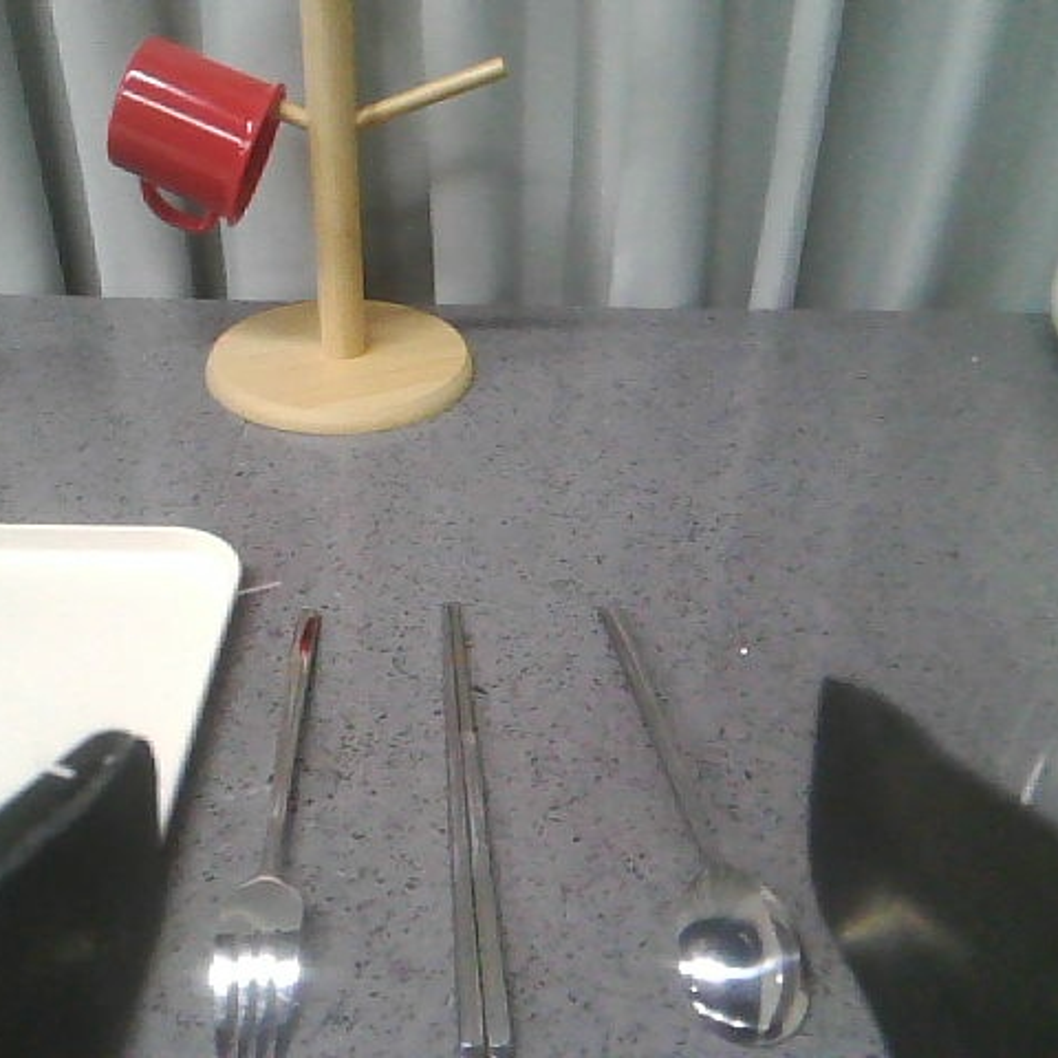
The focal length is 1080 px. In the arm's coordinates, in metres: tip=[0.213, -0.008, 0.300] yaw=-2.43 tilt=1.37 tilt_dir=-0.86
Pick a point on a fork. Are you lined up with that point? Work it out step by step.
Fork: at (274, 849)
Where the gripper would land if lowered vertically: below the picture
Offset right in the picture ≈ -0.074 m
Offset up in the picture ≈ 0.152 m
Picture right, in the arm's axes = (cos(yaw), sin(yaw)) = (cos(-2.43), sin(-2.43)) = (-0.757, -0.653)
Picture up, in the arm's axes = (-sin(yaw), cos(yaw)) = (0.653, -0.757)
Move = offset right × picture right + offset up × picture up = -0.074 × (-0.757, -0.653) + 0.152 × (0.653, -0.757) = (0.155, -0.067) m
Goal = tip + move = (0.213, -0.008) + (0.155, -0.067) = (0.368, -0.075) m
Distance to move = √(0.155² + (-0.067)²) = 0.169 m
Lined up (within 0.02 m)? 0.169 ≥ 0.02, so no
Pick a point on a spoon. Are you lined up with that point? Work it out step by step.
Spoon: at (699, 829)
Where the gripper would land if lowered vertically: below the picture
Offset right in the picture ≈ 0.063 m
Offset up in the picture ≈ 0.162 m
Picture right, in the arm's axes = (cos(yaw), sin(yaw)) = (cos(-2.43), sin(-2.43)) = (-0.757, -0.653)
Picture up, in the arm's axes = (-sin(yaw), cos(yaw)) = (0.653, -0.757)
Move = offset right × picture right + offset up × picture up = 0.063 × (-0.757, -0.653) + 0.162 × (0.653, -0.757) = (0.058, -0.164) m
Goal = tip + move = (0.213, -0.008) + (0.058, -0.164) = (0.271, -0.172) m
Distance to move = √(0.058² + (-0.164)²) = 0.174 m
Lined up (within 0.02 m)? 0.174 ≥ 0.02, so no
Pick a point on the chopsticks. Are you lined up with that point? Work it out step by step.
Chopsticks: at (472, 836)
Where the gripper would land if lowered vertically: below the picture
Offset right in the picture ≈ -0.010 m
Offset up in the picture ≈ 0.158 m
Picture right, in the arm's axes = (cos(yaw), sin(yaw)) = (cos(-2.43), sin(-2.43)) = (-0.757, -0.653)
Picture up, in the arm's axes = (-sin(yaw), cos(yaw)) = (0.653, -0.757)
Move = offset right × picture right + offset up × picture up = -0.010 × (-0.757, -0.653) + 0.158 × (0.653, -0.757) = (0.111, -0.113) m
Goal = tip + move = (0.213, -0.008) + (0.111, -0.113) = (0.324, -0.121) m
Distance to move = √(0.111² + (-0.113)²) = 0.158 m
Lined up (within 0.02 m)? 0.158 ≥ 0.02, so no
